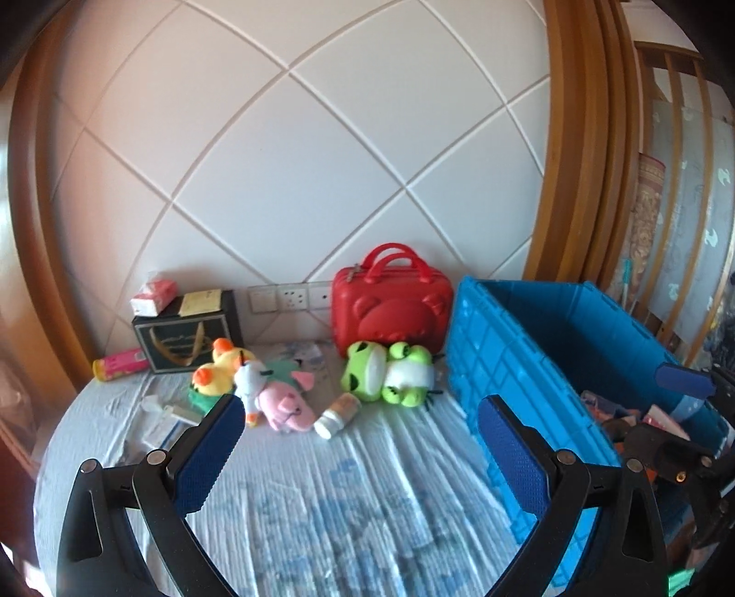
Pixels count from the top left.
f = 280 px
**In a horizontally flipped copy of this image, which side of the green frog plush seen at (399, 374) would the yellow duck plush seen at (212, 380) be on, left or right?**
Right.

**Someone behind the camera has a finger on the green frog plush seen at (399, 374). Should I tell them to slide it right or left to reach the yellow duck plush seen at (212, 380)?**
Left.

